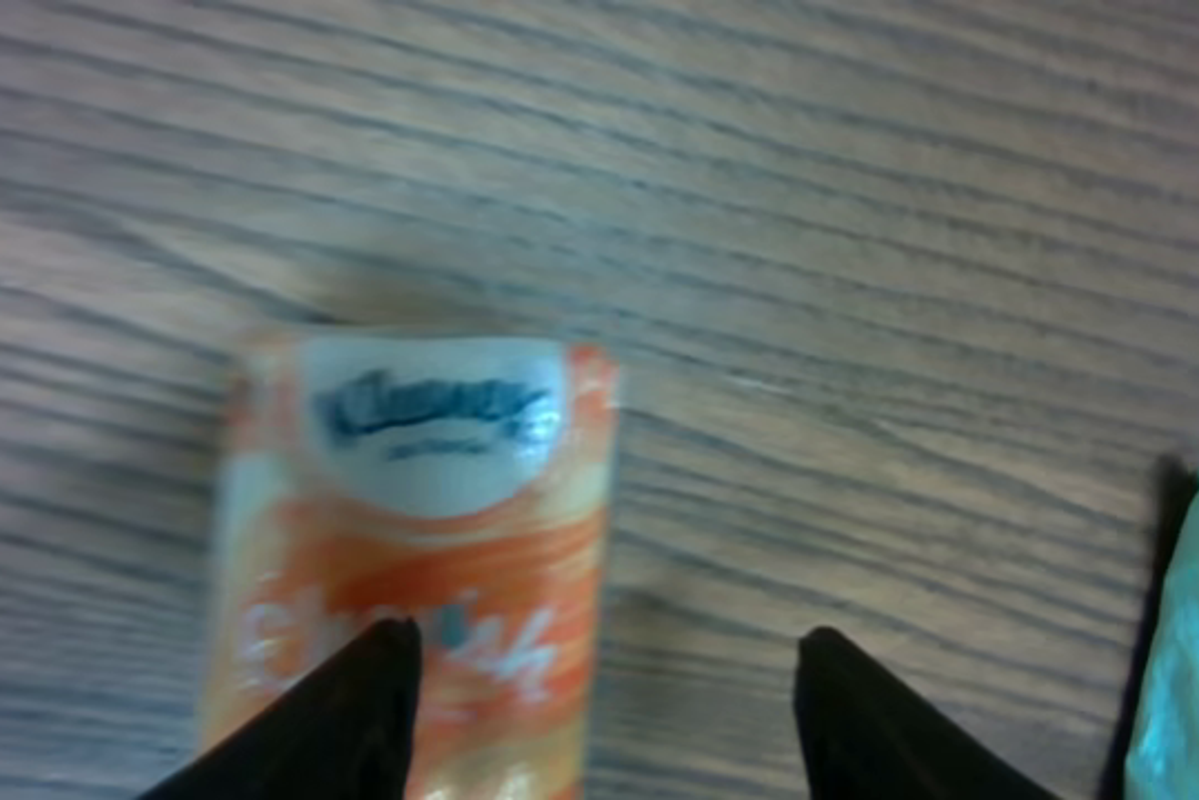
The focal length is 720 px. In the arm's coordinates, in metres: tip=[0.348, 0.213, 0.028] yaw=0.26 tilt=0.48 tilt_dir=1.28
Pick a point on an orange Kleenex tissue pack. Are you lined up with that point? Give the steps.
Orange Kleenex tissue pack: pixel (414, 478)
Spot straight below the gripper: (590, 631)
Offset right in the image ≈ -0.025 m
Offset up in the image ≈ 0.023 m
Image right, in the arm's axes = (cos(yaw), sin(yaw)) = (cos(0.26), sin(0.26)) = (0.966, 0.257)
Image up, in the arm's axes = (-sin(yaw), cos(yaw)) = (-0.257, 0.966)
Move = offset right * image right + offset up * image up = -0.025 * (0.966, 0.257) + 0.023 * (-0.257, 0.966) = (-0.030, 0.016) m
Target = tip + move = (0.348, 0.213) + (-0.030, 0.016) = (0.318, 0.229) m
Distance to move = sqrt((-0.030)^2 + 0.016^2) = 0.034 m
Lined up (within 0.02 m)? 0.034 >= 0.02, so no
